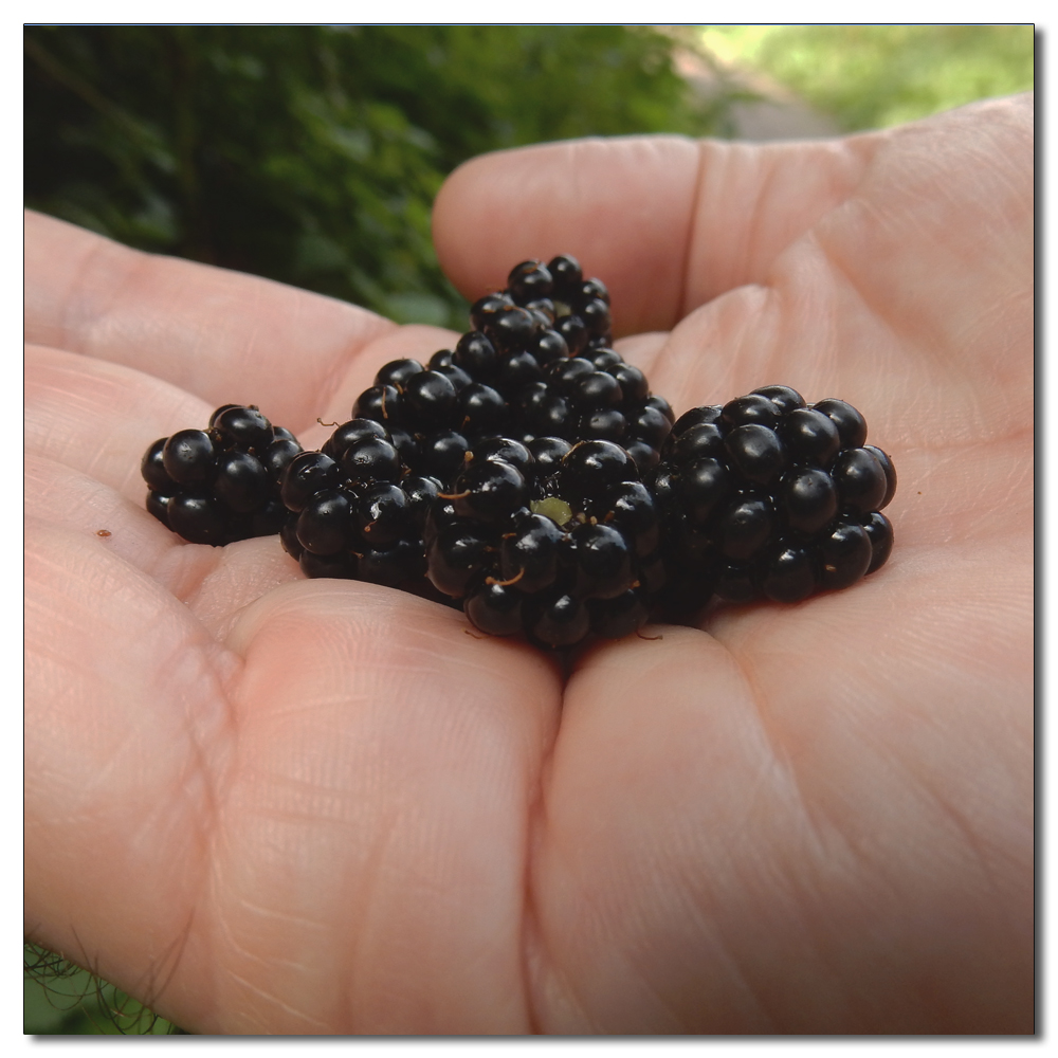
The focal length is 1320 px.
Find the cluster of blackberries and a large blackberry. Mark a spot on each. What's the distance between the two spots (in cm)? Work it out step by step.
Cluster of blackberries: pixel (545, 478), depth ≈ 11.9 cm
Large blackberry: pixel (770, 500), depth ≈ 11.3 cm
Gap in the image plane ≈ 1.9 cm
Depth gap = 11.9 - 11.3 = 0.6 cm
Distance = √(gap in the image plane² + depth gap²) = √(1.9² + 0.6²) = 2.0 cm
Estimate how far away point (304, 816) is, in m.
0.098
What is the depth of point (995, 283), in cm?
13.5
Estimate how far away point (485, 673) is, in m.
0.108
